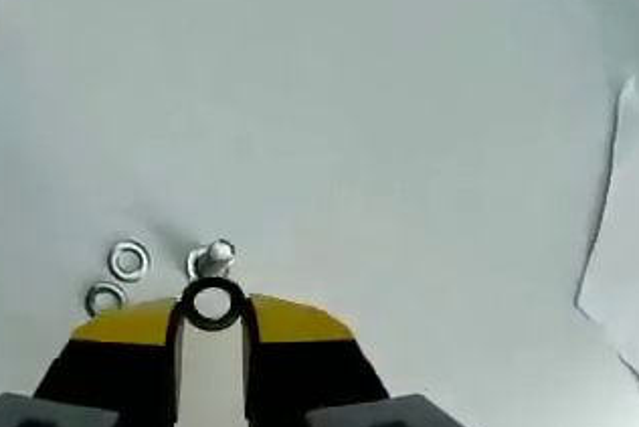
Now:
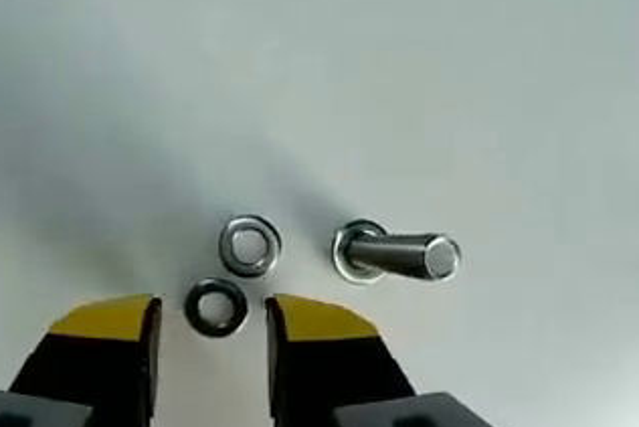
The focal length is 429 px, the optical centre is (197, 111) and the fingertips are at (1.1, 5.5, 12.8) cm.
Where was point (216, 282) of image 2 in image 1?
[106, 285]
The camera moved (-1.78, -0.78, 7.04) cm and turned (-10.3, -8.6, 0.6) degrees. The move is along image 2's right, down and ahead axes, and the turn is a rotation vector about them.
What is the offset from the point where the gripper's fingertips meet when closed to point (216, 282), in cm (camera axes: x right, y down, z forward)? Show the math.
Same point in image 1: (106, 285)
Lens distortion: too large to triangulate
Depth ≈ 12.5 cm
Right of the camera ≈ 0.6 cm
Down from the camera ≈ 5.3 cm
Offset = (right, down, depth) - fingertips = (0.6, 5.3, 12.5) - (1.1, 5.5, 12.8) = (-0.5, -0.2, -0.3) cm
Between the fingers? yes
